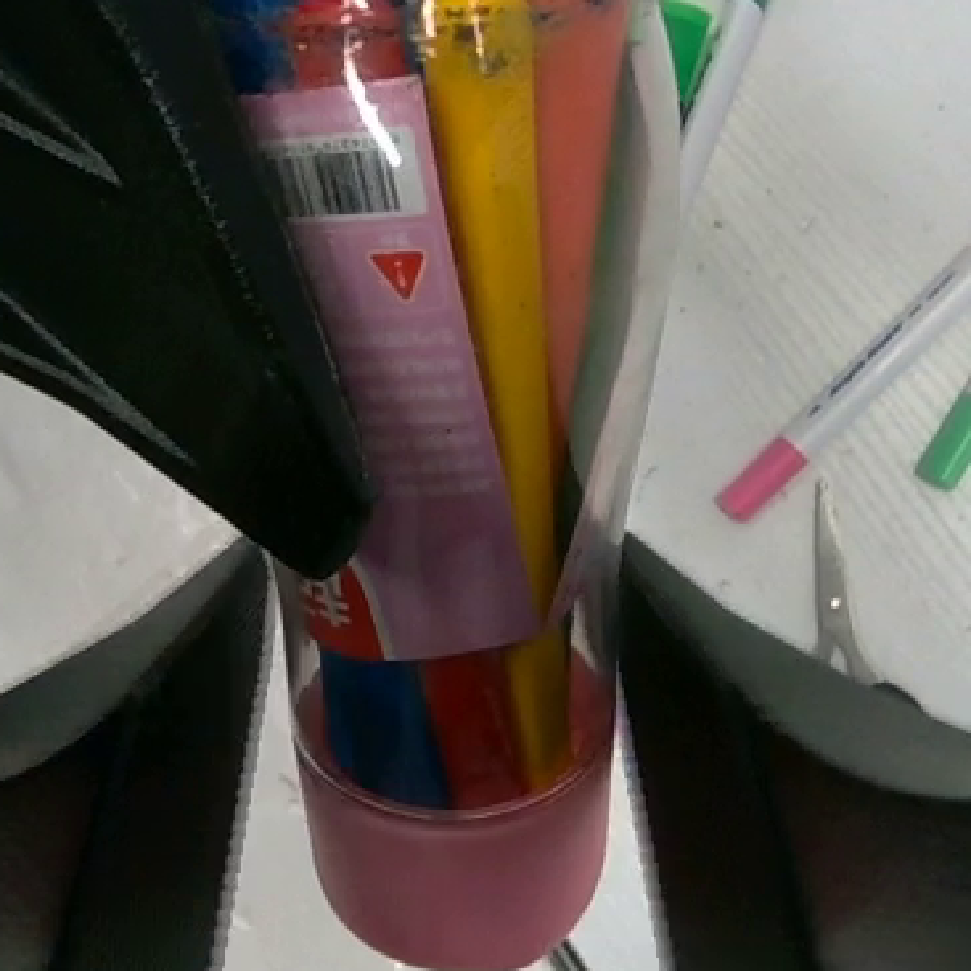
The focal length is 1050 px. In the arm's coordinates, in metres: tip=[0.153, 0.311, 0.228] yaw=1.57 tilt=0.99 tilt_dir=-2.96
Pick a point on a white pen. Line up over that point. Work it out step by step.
White pen: pixel (964, 281)
Where the gripper would land: (436, 527)
Error right in the picture ≈ 0.113 m
Error up in the picture ≈ 0.071 m
Picture right, in the arm's axes = (cos(yaw), sin(yaw)) = (cos(1.57), sin(1.57)) = (0.001, 1.000)
Picture up, in the arm's axes = (-sin(yaw), cos(yaw)) = (-1.000, 0.001)
Move = error right * picture right + error up * picture up = 0.113 * (0.001, 1.000) + 0.071 * (-1.000, 0.001) = (-0.071, 0.113) m
New position = tip + move = (0.153, 0.311) + (-0.071, 0.113) = (0.082, 0.424) m
Distance to move = sqrt((-0.071)^2 + 0.113^2) = 0.133 m
Lined up before the move (within 0.02 m)? 0.133 >= 0.02, so no
